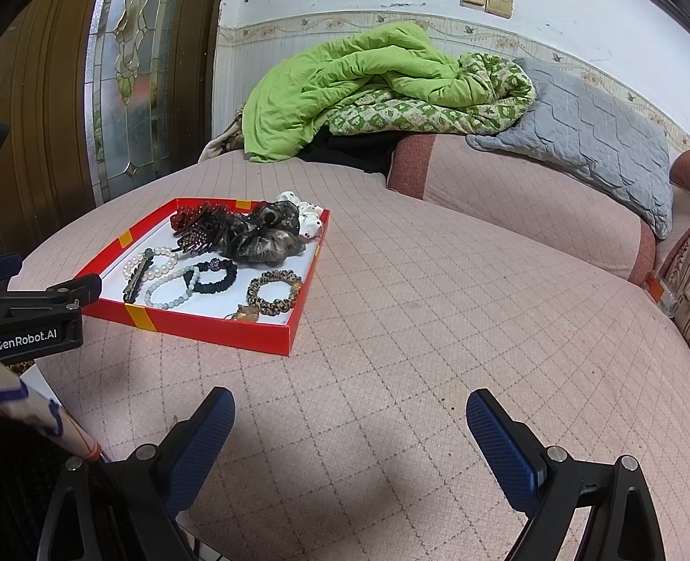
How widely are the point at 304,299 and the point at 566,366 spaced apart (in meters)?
0.296

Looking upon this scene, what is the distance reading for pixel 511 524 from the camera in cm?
11.8

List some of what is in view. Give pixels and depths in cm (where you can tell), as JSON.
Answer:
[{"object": "grey pillow", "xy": [591, 134]}, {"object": "pink bolster", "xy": [524, 201], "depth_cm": 59.5}]

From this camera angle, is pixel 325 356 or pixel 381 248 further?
pixel 381 248

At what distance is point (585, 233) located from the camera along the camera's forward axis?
549 mm

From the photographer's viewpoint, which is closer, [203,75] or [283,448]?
[283,448]

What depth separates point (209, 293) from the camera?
0.269m

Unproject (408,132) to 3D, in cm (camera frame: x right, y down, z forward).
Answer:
(16.0, -38.5, 68.3)

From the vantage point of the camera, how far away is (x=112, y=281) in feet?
0.875

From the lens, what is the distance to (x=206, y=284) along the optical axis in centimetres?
27.1

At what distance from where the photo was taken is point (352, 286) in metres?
0.328

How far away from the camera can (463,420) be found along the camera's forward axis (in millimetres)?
188

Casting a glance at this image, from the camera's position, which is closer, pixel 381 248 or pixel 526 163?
pixel 381 248

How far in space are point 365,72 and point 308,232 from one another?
0.596 m

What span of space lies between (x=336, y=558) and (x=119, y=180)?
3.839 ft

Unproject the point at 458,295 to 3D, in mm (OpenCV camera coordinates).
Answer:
(139, 17, 342)

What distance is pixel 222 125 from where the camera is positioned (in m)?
1.112

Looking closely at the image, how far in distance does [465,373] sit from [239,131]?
0.924 m
